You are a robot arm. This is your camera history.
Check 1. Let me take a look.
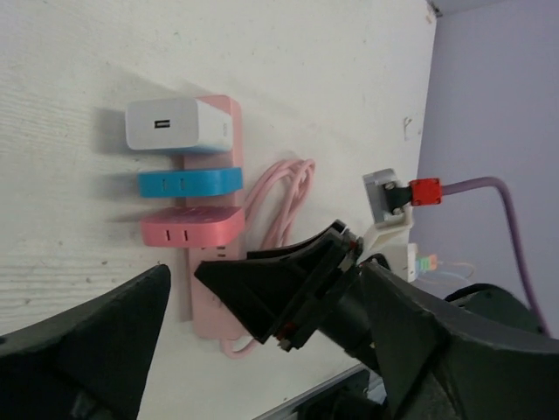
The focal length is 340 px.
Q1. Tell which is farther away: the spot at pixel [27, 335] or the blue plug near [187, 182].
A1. the blue plug near [187, 182]

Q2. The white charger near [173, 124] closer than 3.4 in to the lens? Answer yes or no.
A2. no

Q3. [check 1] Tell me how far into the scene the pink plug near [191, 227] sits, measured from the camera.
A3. 8.7 in

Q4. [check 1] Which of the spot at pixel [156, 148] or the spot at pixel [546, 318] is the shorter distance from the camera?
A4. the spot at pixel [156, 148]

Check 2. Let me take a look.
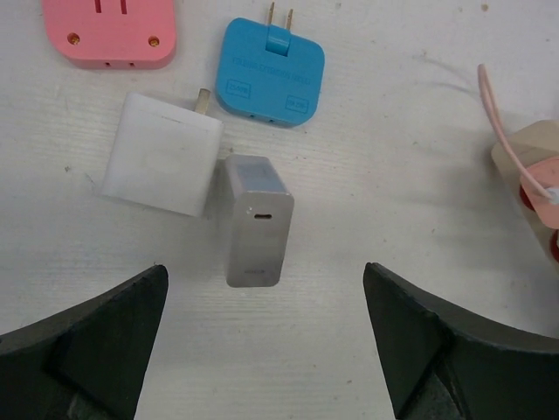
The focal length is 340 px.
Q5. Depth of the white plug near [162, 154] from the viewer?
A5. 7.1 in

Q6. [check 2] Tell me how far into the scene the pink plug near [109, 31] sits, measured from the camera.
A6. 7.1 in

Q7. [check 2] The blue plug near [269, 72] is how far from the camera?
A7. 8.1 in

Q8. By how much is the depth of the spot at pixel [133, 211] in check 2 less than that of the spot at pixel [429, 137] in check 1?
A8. 21.8 in

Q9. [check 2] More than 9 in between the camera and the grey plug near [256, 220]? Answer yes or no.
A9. no

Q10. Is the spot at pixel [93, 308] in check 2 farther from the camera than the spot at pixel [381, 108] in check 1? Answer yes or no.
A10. no

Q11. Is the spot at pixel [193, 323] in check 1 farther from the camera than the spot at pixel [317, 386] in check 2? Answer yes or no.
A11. yes

